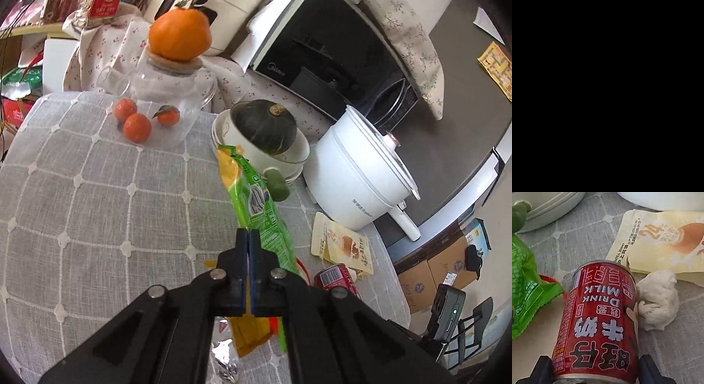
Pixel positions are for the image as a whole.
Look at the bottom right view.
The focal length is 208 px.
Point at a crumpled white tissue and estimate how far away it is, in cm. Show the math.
Pixel: (657, 303)
Opposite edges: (656, 270), (660, 330)
Apparent span = sqrt((660 - 656)^2 + (330 - 270)^2) = 60 px
Physical span: about 4.5 cm
Distance from the camera = focal length * physical span / apparent span = 208 * 4.5 / 60 = 15.6 cm
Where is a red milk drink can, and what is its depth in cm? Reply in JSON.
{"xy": [600, 326], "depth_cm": 10.8}
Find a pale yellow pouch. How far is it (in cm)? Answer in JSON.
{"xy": [692, 246], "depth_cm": 16.6}
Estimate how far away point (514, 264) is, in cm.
17.2
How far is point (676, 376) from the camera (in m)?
0.14
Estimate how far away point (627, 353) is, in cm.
10.5
